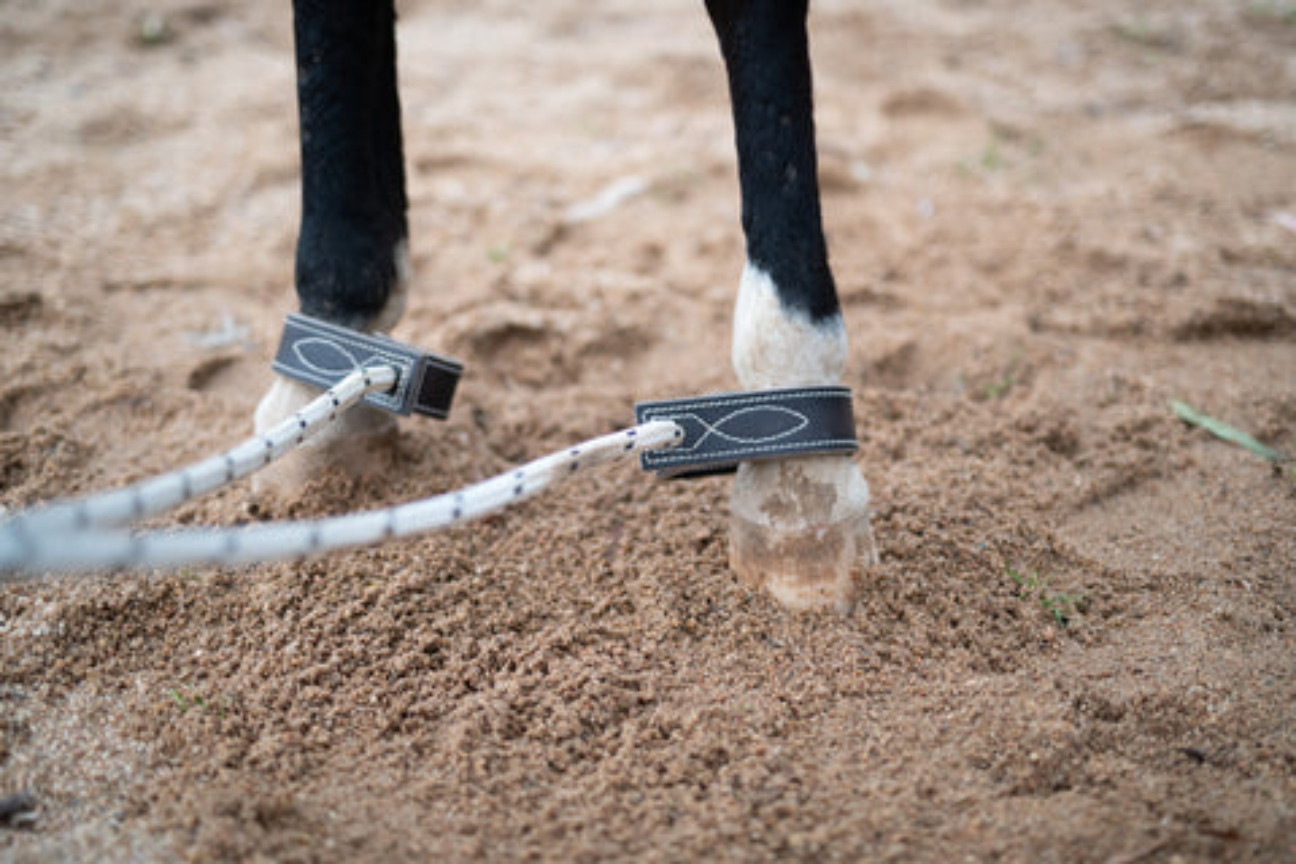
- Length of the green leaf on sand? Answer in cm.
= 8.5
